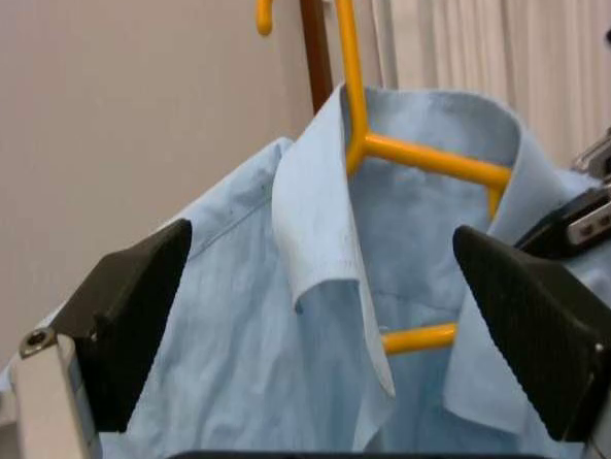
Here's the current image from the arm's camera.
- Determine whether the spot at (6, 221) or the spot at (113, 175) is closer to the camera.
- The spot at (6, 221) is in front.
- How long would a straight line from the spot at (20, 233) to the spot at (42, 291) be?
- It comes to 2.5 in.
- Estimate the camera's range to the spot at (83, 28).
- 18.6 in or so.
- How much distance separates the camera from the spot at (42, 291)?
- About 17.2 in from the camera.
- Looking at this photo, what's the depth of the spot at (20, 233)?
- Estimated at 16.4 in.
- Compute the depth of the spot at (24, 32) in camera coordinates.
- About 16.6 in from the camera.
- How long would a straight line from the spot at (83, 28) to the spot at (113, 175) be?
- approx 6.3 in
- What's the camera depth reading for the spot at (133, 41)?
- Roughly 20.6 in.
